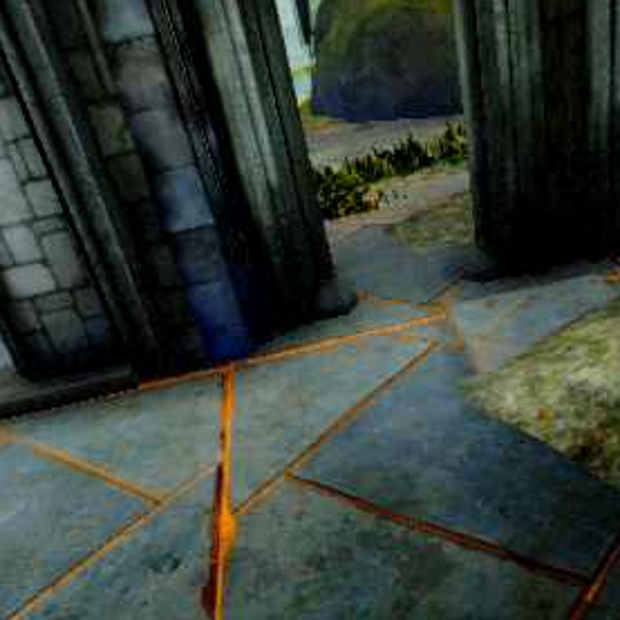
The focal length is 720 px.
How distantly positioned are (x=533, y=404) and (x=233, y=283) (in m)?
2.12

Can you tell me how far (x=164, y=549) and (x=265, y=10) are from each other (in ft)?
10.2

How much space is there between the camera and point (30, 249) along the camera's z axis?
4578 millimetres

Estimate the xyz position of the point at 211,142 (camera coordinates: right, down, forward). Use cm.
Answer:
(-56, -93, 450)

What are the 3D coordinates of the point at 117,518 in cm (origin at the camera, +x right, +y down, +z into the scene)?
(-94, 104, 346)

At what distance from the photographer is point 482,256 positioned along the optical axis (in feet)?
16.7

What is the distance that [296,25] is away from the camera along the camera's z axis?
22.0 meters

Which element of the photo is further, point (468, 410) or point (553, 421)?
point (468, 410)

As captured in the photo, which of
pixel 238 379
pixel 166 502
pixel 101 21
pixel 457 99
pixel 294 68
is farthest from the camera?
pixel 294 68

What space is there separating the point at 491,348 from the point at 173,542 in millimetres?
2142

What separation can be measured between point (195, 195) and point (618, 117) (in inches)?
106

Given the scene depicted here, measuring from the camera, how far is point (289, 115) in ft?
15.5

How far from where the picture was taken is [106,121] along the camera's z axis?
4.24 meters

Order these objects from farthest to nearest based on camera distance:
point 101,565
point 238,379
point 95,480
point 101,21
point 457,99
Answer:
point 457,99, point 238,379, point 101,21, point 95,480, point 101,565

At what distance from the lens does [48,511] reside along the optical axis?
144 inches

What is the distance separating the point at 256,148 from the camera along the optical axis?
4.67 metres

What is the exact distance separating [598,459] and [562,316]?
4.96ft

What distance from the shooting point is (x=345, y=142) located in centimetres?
1295

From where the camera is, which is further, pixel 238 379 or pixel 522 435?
pixel 238 379

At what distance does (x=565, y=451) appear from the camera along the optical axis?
10.3 ft

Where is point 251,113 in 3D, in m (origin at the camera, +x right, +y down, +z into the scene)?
(-0.33, -1.12, 4.58)

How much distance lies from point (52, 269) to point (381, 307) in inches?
84.2

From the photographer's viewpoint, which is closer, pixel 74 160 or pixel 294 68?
pixel 74 160
